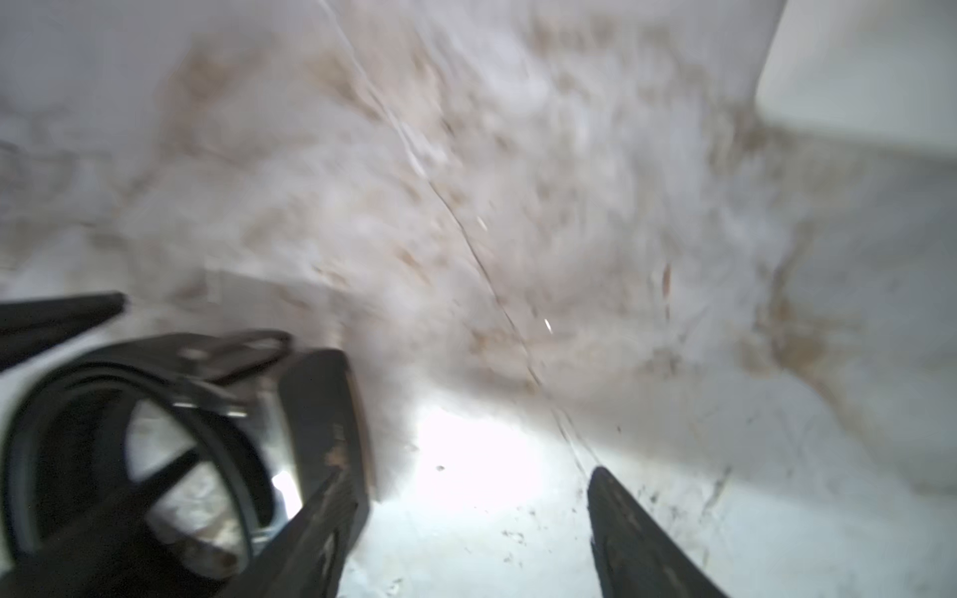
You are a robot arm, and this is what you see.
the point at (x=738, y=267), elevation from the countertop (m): 0.000
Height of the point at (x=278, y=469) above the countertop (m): 0.037
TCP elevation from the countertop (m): 0.032
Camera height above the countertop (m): 0.118
